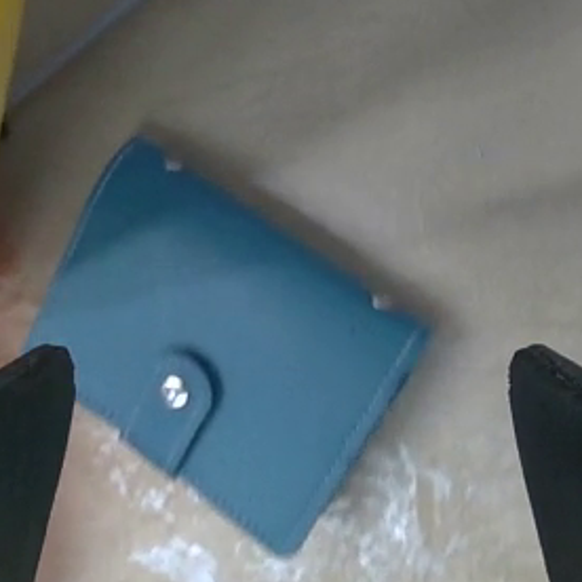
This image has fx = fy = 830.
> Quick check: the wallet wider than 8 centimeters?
yes
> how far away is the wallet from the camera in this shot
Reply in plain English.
About 22.8 centimeters.
